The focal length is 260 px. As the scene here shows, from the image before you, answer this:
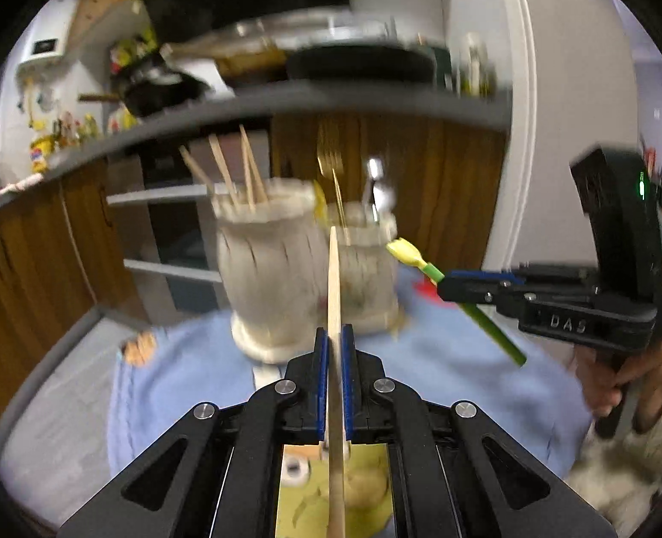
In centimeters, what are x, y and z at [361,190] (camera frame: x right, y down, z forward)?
(5.5, -14.4, 46.6)

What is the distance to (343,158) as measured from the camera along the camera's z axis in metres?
0.444

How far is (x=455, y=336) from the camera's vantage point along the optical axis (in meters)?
0.271

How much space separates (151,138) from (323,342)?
2.226ft

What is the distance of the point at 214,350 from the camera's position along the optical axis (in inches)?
9.77

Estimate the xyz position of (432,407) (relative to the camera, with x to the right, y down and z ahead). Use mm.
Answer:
(32, 44, 71)

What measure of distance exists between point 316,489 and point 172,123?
64.0 centimetres

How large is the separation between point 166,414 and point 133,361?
85mm

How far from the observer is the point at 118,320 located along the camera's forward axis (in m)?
0.922

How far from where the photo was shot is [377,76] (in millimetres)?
342

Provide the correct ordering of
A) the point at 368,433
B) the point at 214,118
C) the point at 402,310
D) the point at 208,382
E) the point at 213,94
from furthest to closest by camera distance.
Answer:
1. the point at 213,94
2. the point at 214,118
3. the point at 402,310
4. the point at 208,382
5. the point at 368,433

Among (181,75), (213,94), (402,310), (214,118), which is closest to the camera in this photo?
(402,310)

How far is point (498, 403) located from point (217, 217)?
291mm

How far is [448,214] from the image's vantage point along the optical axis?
1.480 feet

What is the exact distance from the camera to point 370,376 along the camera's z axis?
88 millimetres

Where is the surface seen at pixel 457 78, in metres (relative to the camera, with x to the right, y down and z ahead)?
(0.392, -0.599, 0.595)

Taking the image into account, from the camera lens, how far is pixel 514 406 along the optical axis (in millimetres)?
178

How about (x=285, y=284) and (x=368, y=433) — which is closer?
(x=368, y=433)

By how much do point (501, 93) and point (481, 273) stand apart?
0.405m

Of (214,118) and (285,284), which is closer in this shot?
(285,284)

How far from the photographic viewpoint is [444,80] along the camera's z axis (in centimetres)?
57.5

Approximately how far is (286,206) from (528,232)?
36.8 cm

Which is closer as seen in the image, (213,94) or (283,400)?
(283,400)
